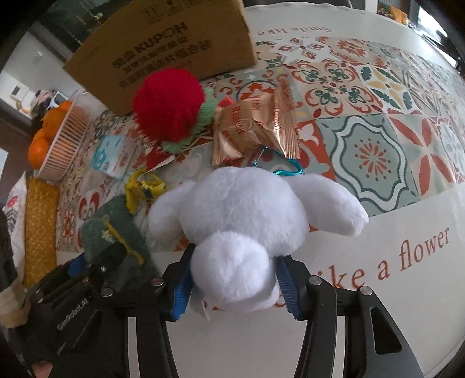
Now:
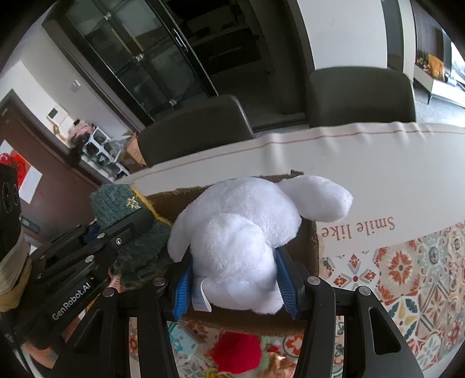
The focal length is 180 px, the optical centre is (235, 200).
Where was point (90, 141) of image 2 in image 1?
[51, 105]
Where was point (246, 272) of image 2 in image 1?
moved
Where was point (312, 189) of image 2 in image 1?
moved
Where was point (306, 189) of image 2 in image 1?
moved
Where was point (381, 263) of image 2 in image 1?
[326, 41]
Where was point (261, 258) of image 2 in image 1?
moved
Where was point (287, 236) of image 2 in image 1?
moved
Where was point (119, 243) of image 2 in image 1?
on the gripper
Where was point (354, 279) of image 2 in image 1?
[301, 47]
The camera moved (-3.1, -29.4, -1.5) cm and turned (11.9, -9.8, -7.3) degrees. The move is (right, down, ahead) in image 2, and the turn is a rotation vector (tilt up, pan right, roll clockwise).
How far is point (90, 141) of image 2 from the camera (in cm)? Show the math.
In image 1: (51, 105)
Lens distortion: too large to triangulate
Estimated depth ≈ 117.0 cm
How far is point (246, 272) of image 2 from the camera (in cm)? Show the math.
In image 1: it moved, so can't triangulate
Estimated depth ≈ 7.8 cm
